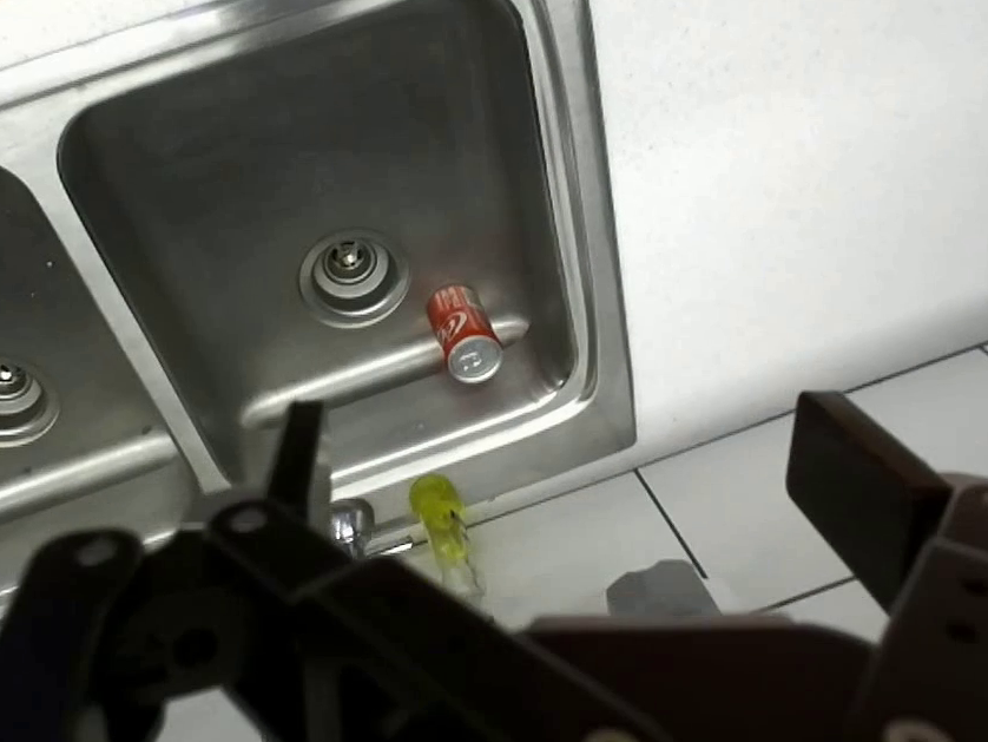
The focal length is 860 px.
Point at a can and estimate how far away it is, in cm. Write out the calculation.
Pixel: (455, 314)
Edge pixels: (441, 288), (485, 380)
Apparent size = sqrt((485 - 441)^2 + (380 - 288)^2) = 102 px
True size: about 10.7 cm
Distance = focal length * true size / apparent size = 860 * 10.7 / 102 = 90.2 cm
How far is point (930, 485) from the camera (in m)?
0.121
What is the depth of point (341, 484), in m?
0.861
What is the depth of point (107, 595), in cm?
9.9
